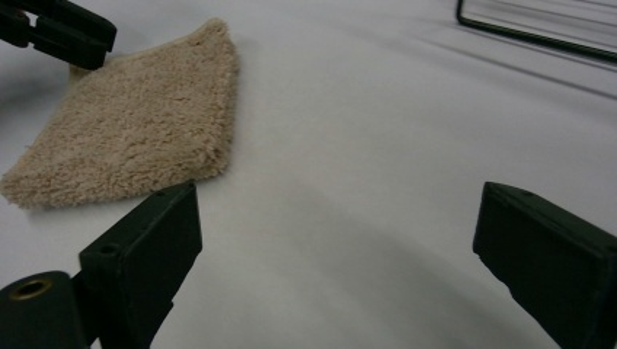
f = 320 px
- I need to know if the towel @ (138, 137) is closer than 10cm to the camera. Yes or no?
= No
